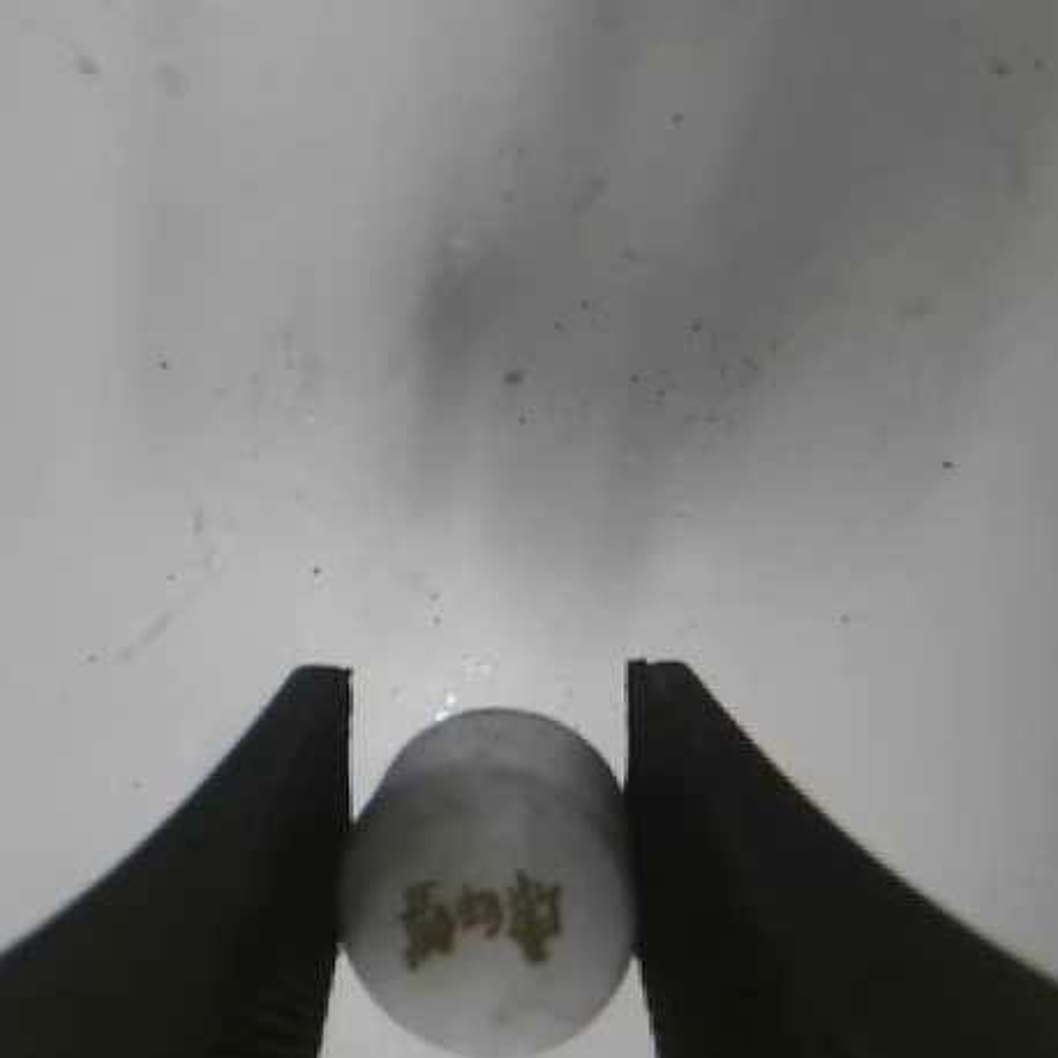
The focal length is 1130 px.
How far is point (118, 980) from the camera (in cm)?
6.8
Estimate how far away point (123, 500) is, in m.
0.159
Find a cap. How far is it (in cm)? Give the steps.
Location: (483, 883)
Edge pixels: (343, 884), (629, 884)
Span in pixels = 629 - 343 = 286 px
True span ≈ 2.7 cm
Depth = focal length * true span / span in pixels = 1130 * 2.7 / 286 = 10.7 cm
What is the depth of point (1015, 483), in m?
0.142
